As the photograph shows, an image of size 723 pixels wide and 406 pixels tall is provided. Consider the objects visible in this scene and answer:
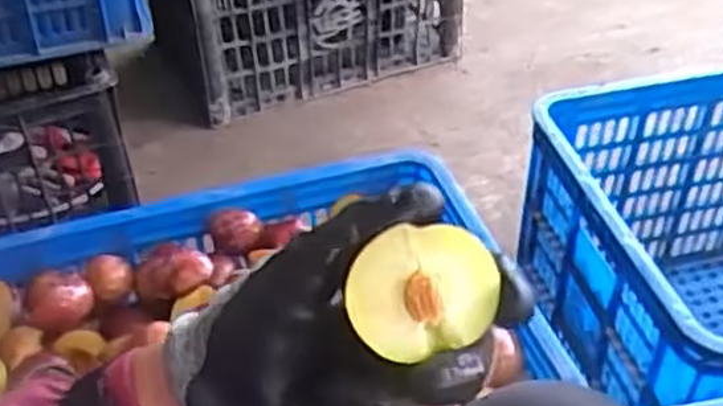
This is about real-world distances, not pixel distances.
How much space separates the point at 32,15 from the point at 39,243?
334 mm

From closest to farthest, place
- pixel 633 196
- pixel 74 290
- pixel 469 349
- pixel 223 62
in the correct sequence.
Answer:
pixel 469 349
pixel 74 290
pixel 633 196
pixel 223 62

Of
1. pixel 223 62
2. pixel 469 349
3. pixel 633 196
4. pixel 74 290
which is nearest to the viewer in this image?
pixel 469 349

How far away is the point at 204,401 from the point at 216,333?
2.7 centimetres

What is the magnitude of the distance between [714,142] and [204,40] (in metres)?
0.712

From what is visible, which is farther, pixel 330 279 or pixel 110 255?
pixel 110 255

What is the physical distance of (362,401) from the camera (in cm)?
32.4

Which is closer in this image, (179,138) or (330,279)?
(330,279)

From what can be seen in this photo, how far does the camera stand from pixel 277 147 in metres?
1.533

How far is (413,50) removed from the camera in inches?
61.17

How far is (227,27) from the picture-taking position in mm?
1377

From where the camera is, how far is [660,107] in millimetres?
1014

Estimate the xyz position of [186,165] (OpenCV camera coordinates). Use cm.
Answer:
(-29.3, -6.2, 148.1)

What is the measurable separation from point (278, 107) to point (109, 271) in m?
0.740

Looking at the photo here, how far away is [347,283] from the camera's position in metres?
0.317

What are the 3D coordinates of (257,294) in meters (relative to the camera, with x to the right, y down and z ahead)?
(-0.038, 0.033, 0.326)

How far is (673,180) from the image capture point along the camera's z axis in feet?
3.531

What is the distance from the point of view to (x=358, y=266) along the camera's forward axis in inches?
12.49

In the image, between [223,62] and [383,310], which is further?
[223,62]

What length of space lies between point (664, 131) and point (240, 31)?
0.670 m

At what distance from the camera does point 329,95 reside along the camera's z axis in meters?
1.534

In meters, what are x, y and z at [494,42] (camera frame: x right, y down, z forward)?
(0.227, -0.275, 1.559)

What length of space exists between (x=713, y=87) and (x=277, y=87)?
72.4 cm
